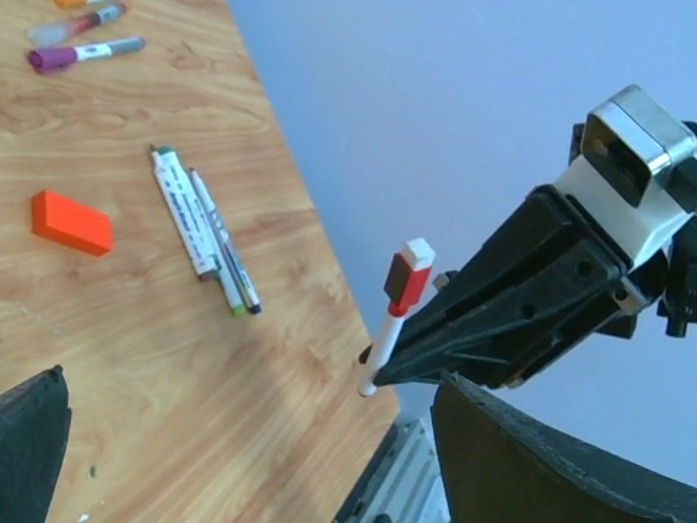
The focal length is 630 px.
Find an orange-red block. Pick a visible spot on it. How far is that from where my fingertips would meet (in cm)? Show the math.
Where the fingertips would meet: at (251, 386), depth ≈ 14.9 cm
Orange-red block: at (68, 223), depth ≈ 36.6 cm
Ahead = object depth - fingertip depth = 36.6 - 14.9 = 21.7 cm
Right of the fingertips ≈ -10.9 cm
Down from the fingertips ≈ -7.0 cm
Distance = √(ahead² + right² + down²) = √(21.7² + (-10.9)² + (-7.0)²) = 25.3 cm
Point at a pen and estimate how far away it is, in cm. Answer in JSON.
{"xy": [235, 267], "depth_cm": 51.8}
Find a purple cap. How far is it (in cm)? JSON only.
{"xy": [48, 60], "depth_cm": 40.4}
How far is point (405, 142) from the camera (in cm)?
71.9
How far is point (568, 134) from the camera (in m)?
0.648
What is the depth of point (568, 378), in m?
0.703
